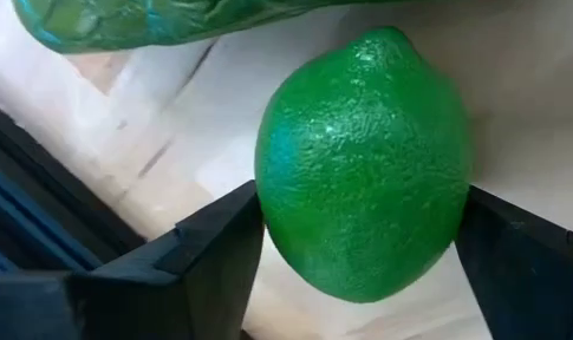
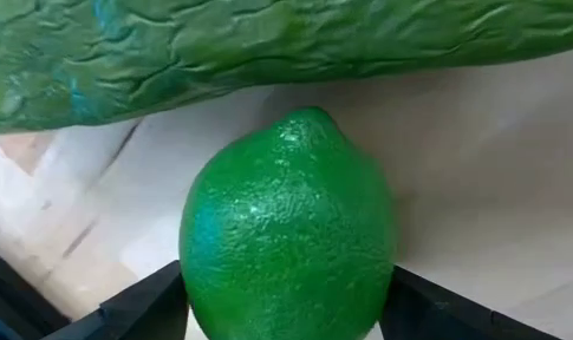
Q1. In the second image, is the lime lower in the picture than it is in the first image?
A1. Yes.

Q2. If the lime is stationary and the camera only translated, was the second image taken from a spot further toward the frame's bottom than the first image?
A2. No.

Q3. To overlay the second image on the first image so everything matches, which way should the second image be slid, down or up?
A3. Up.

